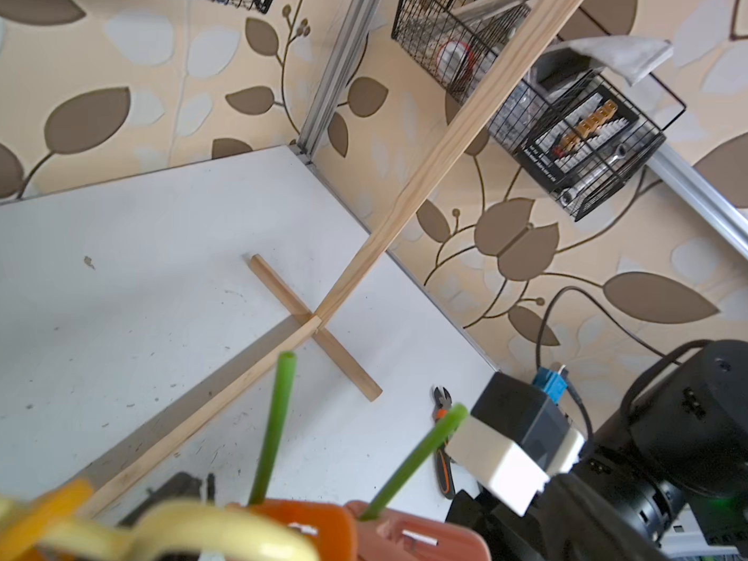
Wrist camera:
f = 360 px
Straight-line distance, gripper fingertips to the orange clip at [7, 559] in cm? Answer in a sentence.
The orange clip at [7, 559] is located 7.3 cm from the end effector's fingertips.
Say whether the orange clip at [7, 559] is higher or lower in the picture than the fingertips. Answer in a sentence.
The orange clip at [7, 559] is lower in the picture.
